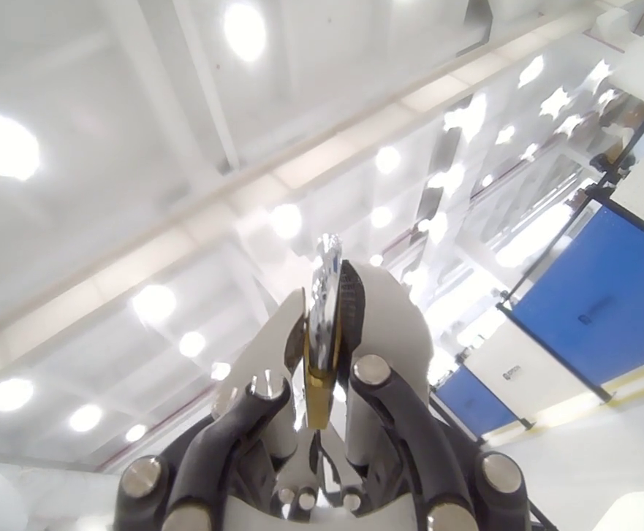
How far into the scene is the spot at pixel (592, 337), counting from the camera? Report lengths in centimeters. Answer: 260.7cm
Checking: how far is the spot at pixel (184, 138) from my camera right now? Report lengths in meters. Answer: 2.944m
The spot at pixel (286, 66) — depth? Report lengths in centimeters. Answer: 310.9cm
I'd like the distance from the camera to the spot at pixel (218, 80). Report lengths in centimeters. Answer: 286.3cm
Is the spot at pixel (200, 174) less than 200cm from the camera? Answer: no
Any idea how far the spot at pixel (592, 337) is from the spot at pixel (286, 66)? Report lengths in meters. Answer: 3.351m
